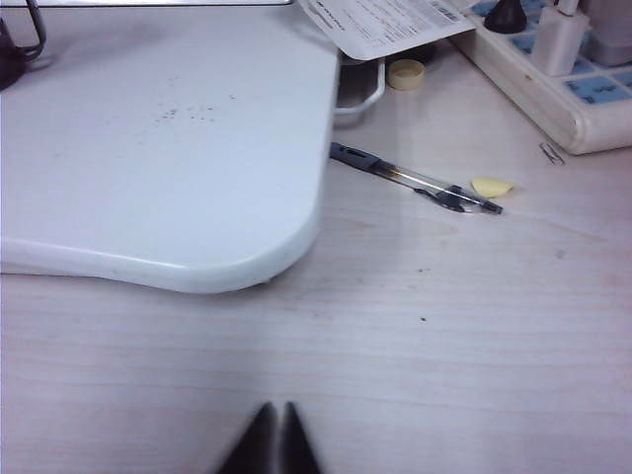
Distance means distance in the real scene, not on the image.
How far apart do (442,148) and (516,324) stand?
0.159 metres

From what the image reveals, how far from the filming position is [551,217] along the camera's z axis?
286 mm

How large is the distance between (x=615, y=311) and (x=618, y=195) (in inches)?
4.04

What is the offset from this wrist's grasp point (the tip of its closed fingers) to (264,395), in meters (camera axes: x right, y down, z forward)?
(-0.017, 0.036, 0.111)

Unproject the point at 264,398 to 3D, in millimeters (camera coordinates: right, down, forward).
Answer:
(-26, 74, 206)

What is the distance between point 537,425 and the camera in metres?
0.195

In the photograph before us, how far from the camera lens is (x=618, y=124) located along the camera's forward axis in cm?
31.0

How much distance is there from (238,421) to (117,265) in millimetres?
87

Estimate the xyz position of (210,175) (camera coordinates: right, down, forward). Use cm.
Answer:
(-5.8, -3.1, 23.4)

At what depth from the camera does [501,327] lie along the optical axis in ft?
0.756

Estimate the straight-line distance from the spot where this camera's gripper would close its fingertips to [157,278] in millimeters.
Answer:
119

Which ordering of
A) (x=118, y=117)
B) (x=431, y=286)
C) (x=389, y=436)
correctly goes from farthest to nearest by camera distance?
1. (x=118, y=117)
2. (x=431, y=286)
3. (x=389, y=436)

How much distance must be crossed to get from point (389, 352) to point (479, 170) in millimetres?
166

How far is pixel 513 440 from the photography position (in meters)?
0.190

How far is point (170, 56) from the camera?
13.24 inches

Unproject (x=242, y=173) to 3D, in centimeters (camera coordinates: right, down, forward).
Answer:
(-4.1, -3.3, 23.4)

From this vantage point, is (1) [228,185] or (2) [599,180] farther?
(2) [599,180]

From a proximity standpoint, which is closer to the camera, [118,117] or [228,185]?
[228,185]

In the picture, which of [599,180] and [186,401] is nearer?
[186,401]

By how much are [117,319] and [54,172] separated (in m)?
0.085

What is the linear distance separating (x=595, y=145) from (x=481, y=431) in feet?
0.747

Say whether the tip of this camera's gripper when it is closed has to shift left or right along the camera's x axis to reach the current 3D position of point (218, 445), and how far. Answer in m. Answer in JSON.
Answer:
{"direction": "left", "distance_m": 0.035}

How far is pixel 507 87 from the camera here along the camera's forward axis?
384mm

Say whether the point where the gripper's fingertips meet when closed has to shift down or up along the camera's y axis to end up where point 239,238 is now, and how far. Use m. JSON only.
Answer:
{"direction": "up", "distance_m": 0.036}

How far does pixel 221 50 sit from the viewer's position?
0.341m

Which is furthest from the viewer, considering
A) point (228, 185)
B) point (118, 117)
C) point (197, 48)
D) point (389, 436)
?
point (197, 48)

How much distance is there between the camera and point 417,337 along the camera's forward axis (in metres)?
0.227
